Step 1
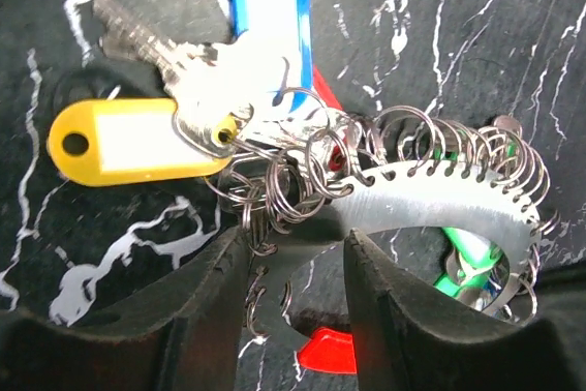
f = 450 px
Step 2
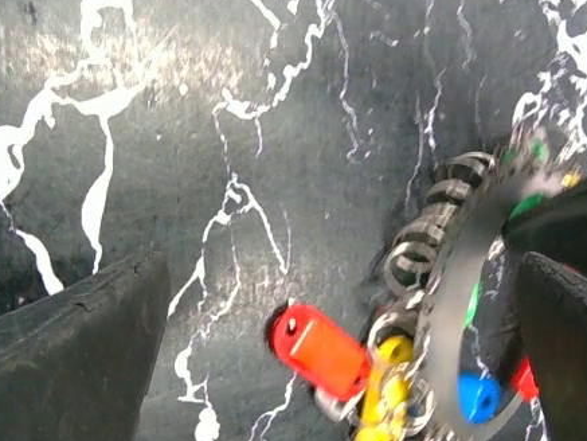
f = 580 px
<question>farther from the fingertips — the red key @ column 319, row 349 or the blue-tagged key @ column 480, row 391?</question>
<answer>the blue-tagged key</answer>
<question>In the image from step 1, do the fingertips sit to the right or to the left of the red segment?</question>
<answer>left</answer>
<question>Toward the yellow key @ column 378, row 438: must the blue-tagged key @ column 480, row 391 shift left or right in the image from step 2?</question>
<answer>left</answer>
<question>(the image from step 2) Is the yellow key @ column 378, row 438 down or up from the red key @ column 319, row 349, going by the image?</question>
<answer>down</answer>
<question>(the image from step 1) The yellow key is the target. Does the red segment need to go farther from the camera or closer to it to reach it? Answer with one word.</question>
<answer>closer</answer>
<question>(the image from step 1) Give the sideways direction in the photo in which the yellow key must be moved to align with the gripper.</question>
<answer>right</answer>
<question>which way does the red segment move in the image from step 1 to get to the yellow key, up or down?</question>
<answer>up</answer>
